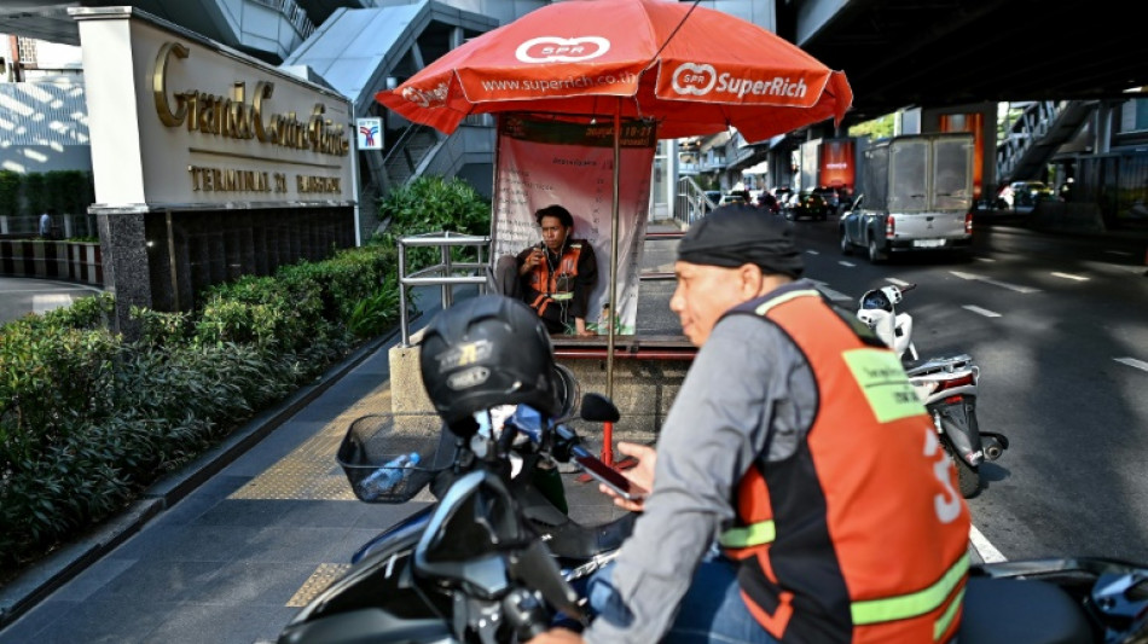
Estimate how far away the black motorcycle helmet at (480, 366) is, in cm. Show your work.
Endpoints: (441, 310), (470, 435)
Actual size ≈ 27.1 cm
Size in pixels = √((470 - 441)² + (435 - 310)²) = 128 px
Focal length ≈ 910 px
Depth = focal length × actual size / size in pixels = 910 × 27.1 / 128 = 192.7 cm
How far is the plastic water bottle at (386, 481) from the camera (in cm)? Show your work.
Endpoints: (360, 499), (419, 455)
Actual size ≈ 19.2 cm
Size in pixels = √((419 - 360)² + (499 - 455)²) = 74 px
Depth = focal length × actual size / size in pixels = 910 × 19.2 / 74 = 236.1 cm
